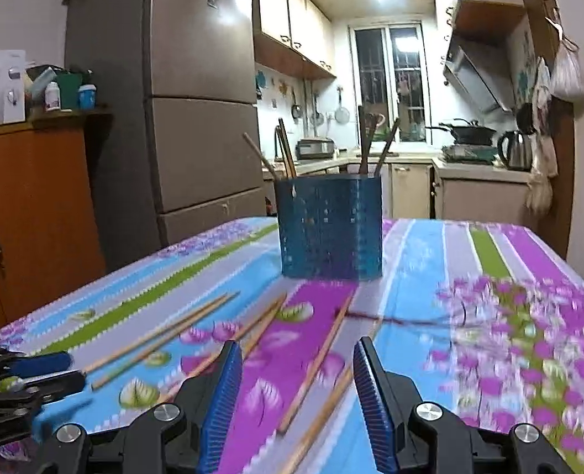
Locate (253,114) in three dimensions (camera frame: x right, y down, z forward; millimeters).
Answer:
(-155, -499, 1321)

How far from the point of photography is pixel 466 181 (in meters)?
1.443

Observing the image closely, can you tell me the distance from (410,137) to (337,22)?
58.80 inches

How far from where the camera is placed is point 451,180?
1473 mm

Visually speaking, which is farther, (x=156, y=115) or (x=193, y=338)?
(x=156, y=115)

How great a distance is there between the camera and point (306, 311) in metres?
0.376

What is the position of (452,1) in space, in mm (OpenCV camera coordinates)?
(859, -1298, 1370)

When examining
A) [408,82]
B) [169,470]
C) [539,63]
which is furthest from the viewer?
[408,82]

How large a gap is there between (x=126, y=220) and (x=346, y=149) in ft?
9.257

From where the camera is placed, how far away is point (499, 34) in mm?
1548

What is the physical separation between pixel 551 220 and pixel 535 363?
4.422ft

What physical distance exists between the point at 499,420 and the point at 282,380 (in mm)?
171

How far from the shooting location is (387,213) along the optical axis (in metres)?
3.086

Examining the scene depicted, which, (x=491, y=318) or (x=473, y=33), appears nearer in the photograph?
(x=491, y=318)

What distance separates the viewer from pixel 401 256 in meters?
0.525

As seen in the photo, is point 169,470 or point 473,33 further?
point 473,33

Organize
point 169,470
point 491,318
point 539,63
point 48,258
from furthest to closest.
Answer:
1. point 539,63
2. point 48,258
3. point 491,318
4. point 169,470

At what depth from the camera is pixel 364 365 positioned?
9.7 centimetres

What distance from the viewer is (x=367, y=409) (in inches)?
3.32

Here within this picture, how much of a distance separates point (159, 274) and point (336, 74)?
10.897ft

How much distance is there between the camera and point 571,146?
38.76 inches

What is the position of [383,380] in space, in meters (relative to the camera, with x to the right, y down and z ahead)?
(0.025, 0.039, 0.086)

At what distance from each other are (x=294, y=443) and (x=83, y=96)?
1092mm
